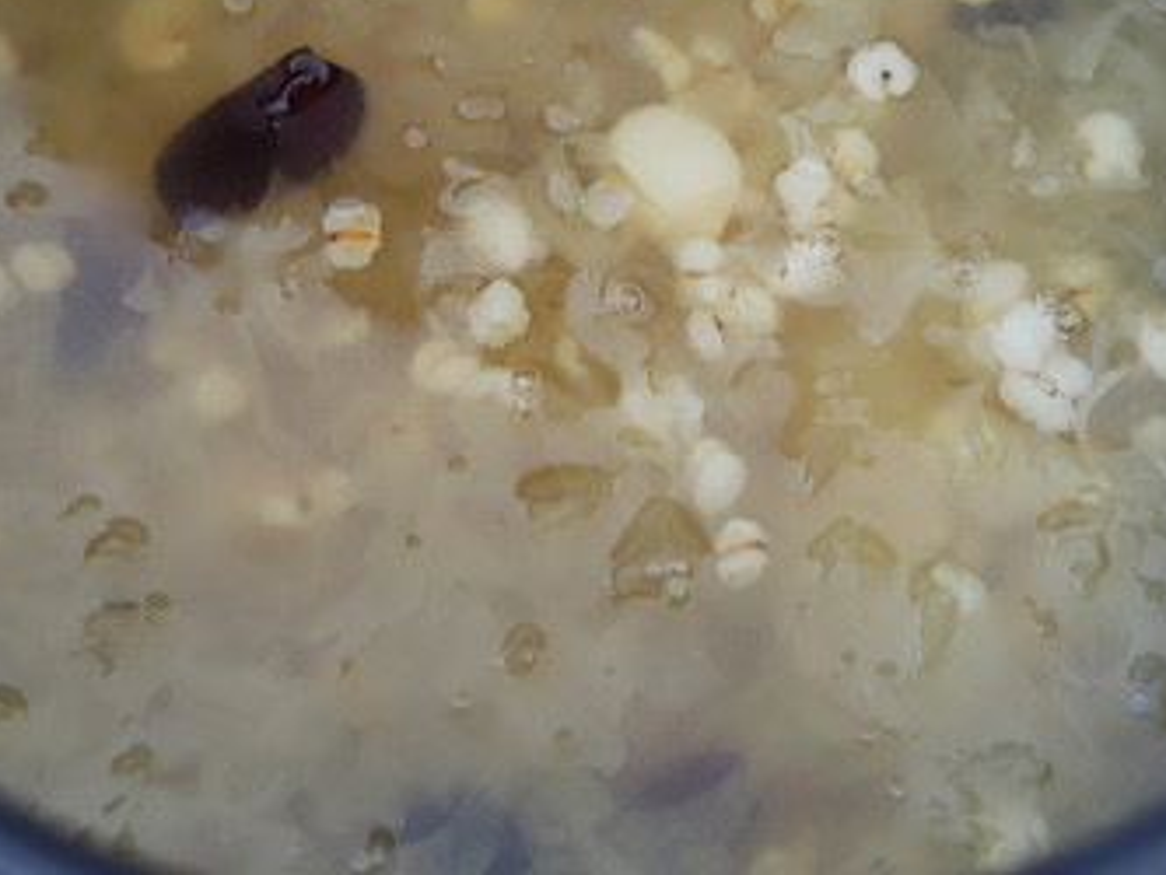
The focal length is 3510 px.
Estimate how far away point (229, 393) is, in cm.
38.1
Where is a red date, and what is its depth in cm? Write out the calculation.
Position in the image: (260, 138)
Opposite edges: (159, 201), (358, 78)
Span in pixels = sqrt((358 - 159)^2 + (201 - 78)^2) = 234 px
Real span: about 2.6 cm
Depth = focal length * real span / span in pixels = 3510 * 2.6 / 234 = 39.0 cm
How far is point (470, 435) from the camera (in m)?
0.378
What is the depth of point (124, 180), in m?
0.392
